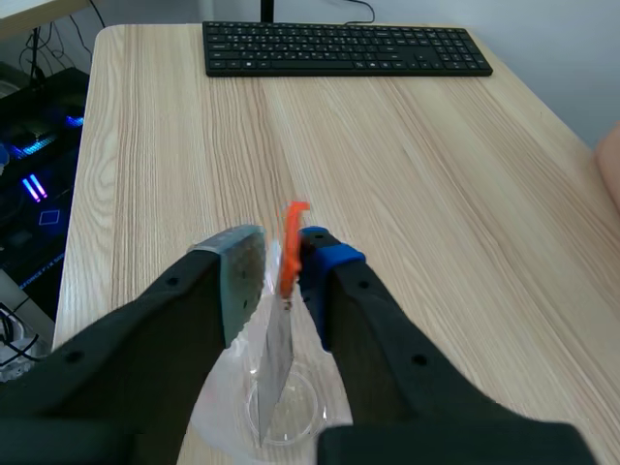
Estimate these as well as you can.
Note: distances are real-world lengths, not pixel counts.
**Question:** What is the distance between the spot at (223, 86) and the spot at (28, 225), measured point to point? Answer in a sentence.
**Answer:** The actual distance between the spot at (223, 86) and the spot at (28, 225) is close to 66.3 cm.

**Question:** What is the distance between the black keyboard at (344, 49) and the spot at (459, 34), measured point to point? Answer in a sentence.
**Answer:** The actual distance between the black keyboard at (344, 49) and the spot at (459, 34) is close to 21.3 cm.

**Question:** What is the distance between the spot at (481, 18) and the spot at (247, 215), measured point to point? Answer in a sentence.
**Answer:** The actual distance between the spot at (481, 18) and the spot at (247, 215) is close to 56.1 cm.

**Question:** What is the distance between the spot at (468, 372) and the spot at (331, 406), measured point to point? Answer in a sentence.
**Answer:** The actual distance between the spot at (468, 372) and the spot at (331, 406) is close to 10.9 cm.

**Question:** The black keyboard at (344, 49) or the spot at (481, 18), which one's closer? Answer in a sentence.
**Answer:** Of the spot at (481, 18) and the black keyboard at (344, 49), the one in front from the camera's view is the black keyboard at (344, 49).

